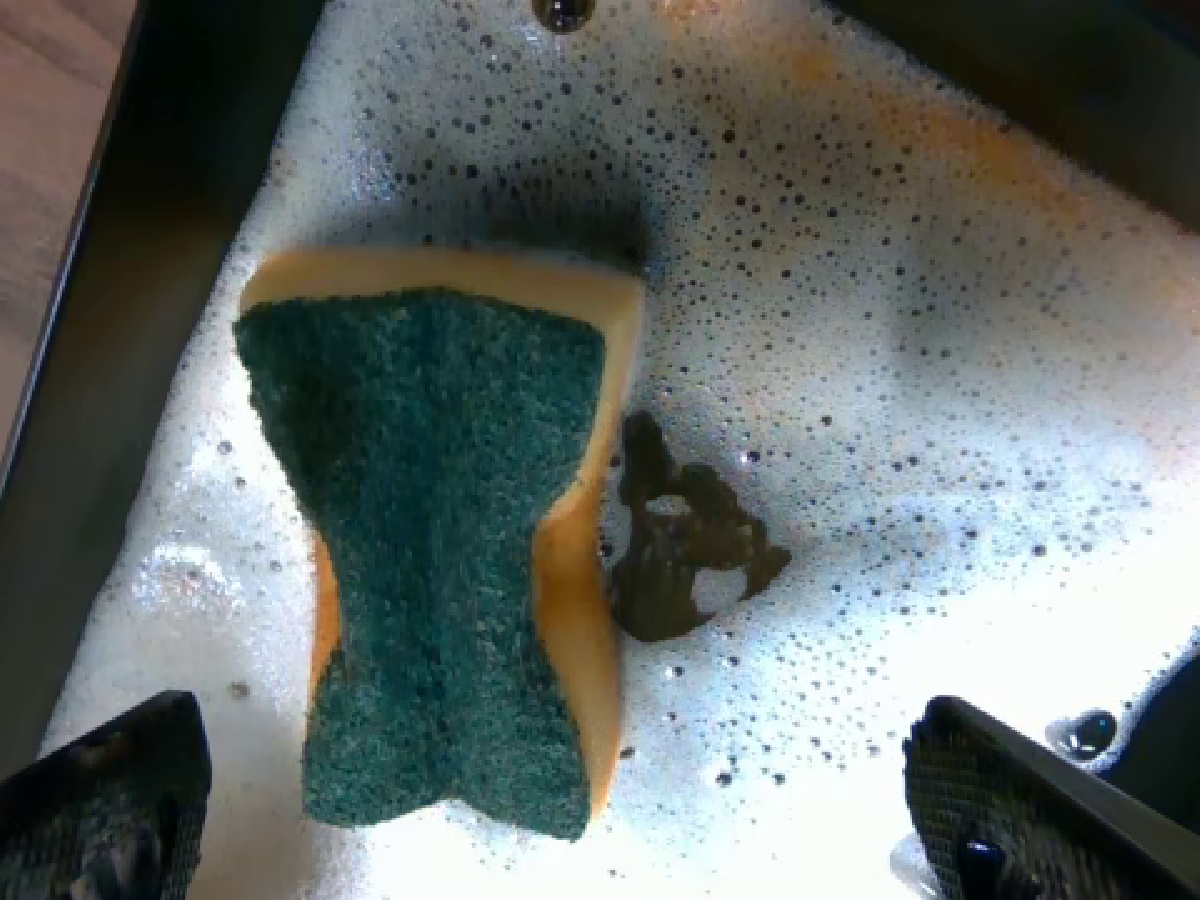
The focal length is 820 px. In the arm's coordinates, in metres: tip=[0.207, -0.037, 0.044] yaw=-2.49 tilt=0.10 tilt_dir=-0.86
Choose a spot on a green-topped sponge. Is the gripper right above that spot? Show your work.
Green-topped sponge: at (441, 563)
Going straight down, the gripper lands at: (552, 626)
Gap right in the image: about -0.016 m
Gap up in the image: about 0.011 m
Image right, in the arm's axes = (cos(yaw), sin(yaw)) = (cos(-2.49), sin(-2.49)) = (-0.795, -0.606)
Image up, in the arm's axes = (-sin(yaw), cos(yaw)) = (0.606, -0.795)
Move = gap right * image right + gap up * image up = -0.016 * (-0.795, -0.606) + 0.011 * (0.606, -0.795) = (0.019, 0.001) m
Goal = tip + move = (0.207, -0.037) + (0.019, 0.001) = (0.226, -0.036) m
Distance to move = sqrt(0.019^2 + 0.001^2) = 0.019 m
Lined up (within 0.02 m)? 0.019 < 0.02, so yes
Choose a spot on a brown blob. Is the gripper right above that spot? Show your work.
Brown blob: at (683, 556)
Going straight down, the gripper lands at: (552, 626)
Gap right in the image: about 0.023 m
Gap up in the image: about -0.003 m
Image right, in the arm's axes = (cos(yaw), sin(yaw)) = (cos(-2.49), sin(-2.49)) = (-0.795, -0.606)
Image up, in the arm's axes = (-sin(yaw), cos(yaw)) = (0.606, -0.795)
Move = gap right * image right + gap up * image up = 0.023 * (-0.795, -0.606) + (-0.003) * (0.606, -0.795) = (-0.020, -0.012) m
Goal = tip + move = (0.207, -0.037) + (-0.020, -0.012) = (0.187, -0.049) m
Distance to move = sqrt((-0.020)^2 + (-0.012)^2) = 0.023 m
Lined up (within 0.02 m)? 0.023 >= 0.02, so no
